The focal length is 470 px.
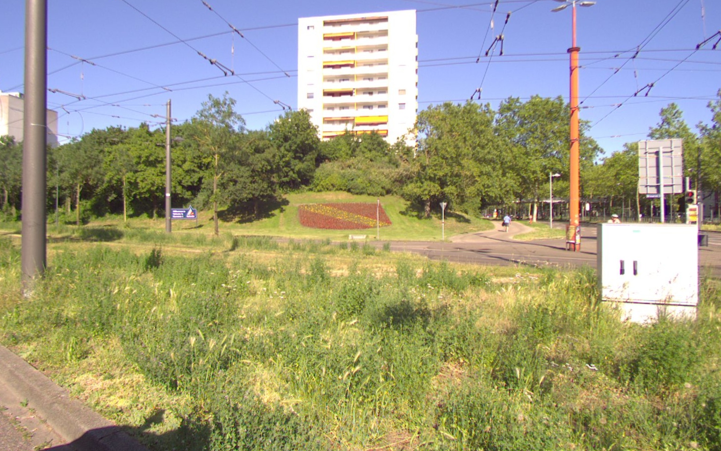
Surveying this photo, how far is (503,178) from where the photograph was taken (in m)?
74.0

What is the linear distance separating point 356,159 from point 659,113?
35.4m

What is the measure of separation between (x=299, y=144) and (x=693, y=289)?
46.6m

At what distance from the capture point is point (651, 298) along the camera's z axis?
683 centimetres

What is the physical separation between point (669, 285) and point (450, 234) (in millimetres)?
37711

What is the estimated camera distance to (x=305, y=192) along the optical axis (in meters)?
54.0

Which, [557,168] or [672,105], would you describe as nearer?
[672,105]

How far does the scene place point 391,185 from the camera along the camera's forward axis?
53.6m

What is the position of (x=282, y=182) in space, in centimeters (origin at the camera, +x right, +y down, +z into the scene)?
(-919, -486, 5392)

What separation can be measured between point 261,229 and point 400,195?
17061 mm

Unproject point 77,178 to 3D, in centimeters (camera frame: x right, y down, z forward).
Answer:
(-2296, -366, 3612)

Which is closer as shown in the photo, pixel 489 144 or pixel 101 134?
pixel 101 134

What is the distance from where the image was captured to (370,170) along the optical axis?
2233 inches

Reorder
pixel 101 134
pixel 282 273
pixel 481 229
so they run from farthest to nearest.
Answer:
pixel 101 134
pixel 481 229
pixel 282 273

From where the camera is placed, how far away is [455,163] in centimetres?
4736

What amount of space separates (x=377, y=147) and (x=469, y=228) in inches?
772

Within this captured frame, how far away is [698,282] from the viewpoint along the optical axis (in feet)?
21.8

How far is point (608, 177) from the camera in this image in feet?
268

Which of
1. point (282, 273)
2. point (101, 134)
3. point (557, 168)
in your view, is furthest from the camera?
point (557, 168)

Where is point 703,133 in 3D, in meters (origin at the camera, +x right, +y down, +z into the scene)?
(33.29, -8.81, 47.88)

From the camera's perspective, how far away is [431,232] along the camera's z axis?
44427 millimetres

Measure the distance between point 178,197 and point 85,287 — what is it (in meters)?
48.3

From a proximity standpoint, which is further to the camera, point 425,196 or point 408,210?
point 408,210
